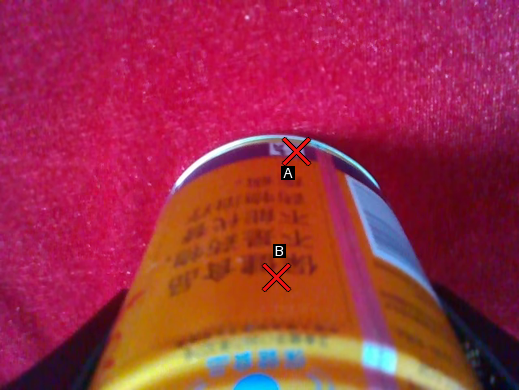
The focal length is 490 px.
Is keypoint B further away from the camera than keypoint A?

No.

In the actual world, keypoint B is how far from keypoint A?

4.1 centimeters.

